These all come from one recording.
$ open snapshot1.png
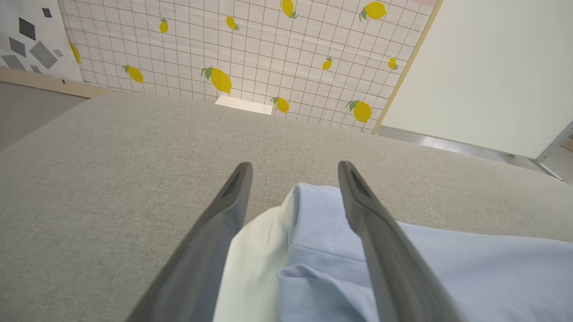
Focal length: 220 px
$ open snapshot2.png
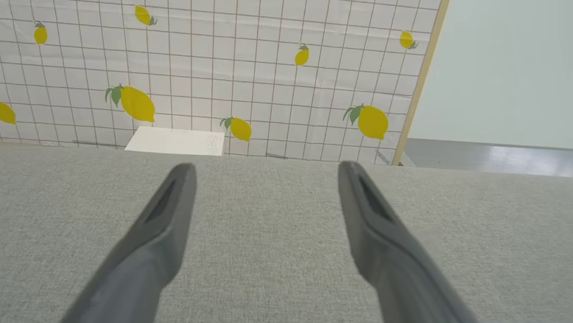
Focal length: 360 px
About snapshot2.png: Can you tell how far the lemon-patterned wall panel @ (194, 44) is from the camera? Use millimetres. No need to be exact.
788
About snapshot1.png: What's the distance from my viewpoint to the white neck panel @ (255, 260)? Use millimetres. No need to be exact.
183
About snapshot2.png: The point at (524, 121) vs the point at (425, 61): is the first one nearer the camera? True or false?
False
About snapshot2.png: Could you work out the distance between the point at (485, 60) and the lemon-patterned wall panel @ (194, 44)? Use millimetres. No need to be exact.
805
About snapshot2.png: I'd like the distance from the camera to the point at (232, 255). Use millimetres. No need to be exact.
264
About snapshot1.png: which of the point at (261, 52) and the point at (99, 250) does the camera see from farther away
point at (261, 52)
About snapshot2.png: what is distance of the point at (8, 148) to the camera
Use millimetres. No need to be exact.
380
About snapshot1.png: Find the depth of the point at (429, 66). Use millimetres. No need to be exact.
941
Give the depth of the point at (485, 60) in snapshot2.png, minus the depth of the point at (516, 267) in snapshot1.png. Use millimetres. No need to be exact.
817
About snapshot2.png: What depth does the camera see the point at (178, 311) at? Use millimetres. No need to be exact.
218
